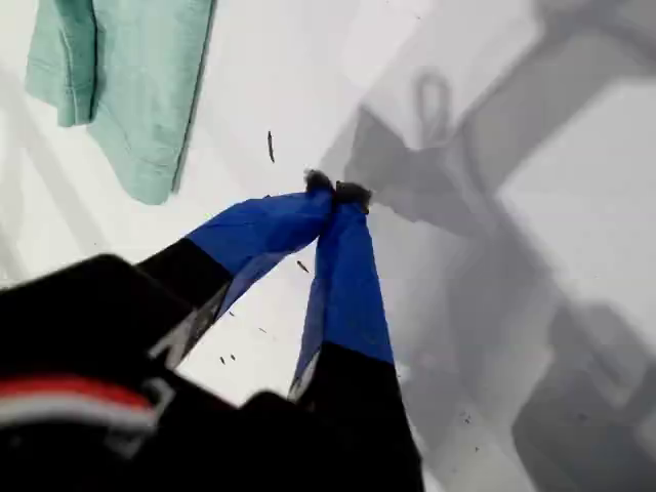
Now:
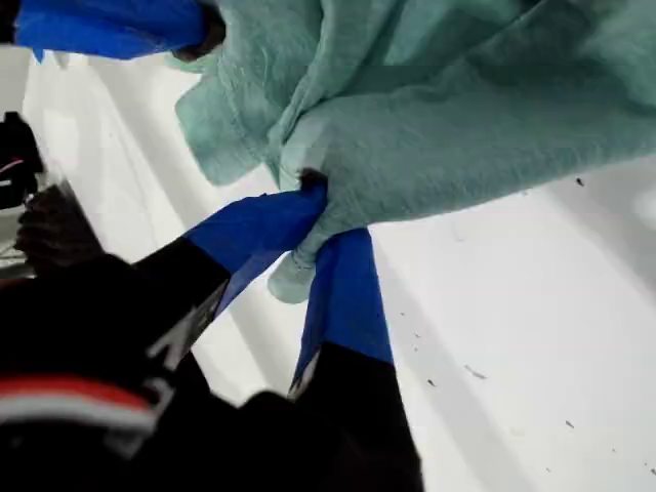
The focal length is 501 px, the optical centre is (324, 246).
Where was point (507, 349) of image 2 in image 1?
[139, 234]
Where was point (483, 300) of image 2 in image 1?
[116, 193]
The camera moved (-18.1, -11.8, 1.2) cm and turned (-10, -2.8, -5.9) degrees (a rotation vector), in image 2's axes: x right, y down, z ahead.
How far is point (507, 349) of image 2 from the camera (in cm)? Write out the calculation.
Match in image 1: (139, 234)
Lens distortion: small
Corrected for the turn = (139, 234) rotated by (10, 2.8, 5.9) degrees = (169, 128)
Disparity in x = 169 - 507 = -338 px
Pixels from centre = 169 - 324 = -155 px
Depth = (focal length × move right - pixels from centre × move ahead) / disparity = (501 × (-18.1) - (-155) × 1.2) / (-338) = (-9068.1 - (-186)) / (-338) = -8882.1 / (-338) = 26.3 cm
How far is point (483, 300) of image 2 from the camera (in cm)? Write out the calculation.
Match in image 1: (116, 193)
Lens distortion: small
Corrected for the turn = (116, 193) rotated by (10, 2.8, 5.9) degrees = (148, 83)
Disparity in x = 148 - 483 = -335 px
Pixels from centre = 148 - 324 = -176 px
Depth = (focal length × move right - pixels from centre × move ahead) / disparity = (501 × (-18.1) - (-176) × 1.2) / (-335) = (-9068.1 - (-211.2)) / (-335) = -8856.9 / (-335) = 26.4 cm
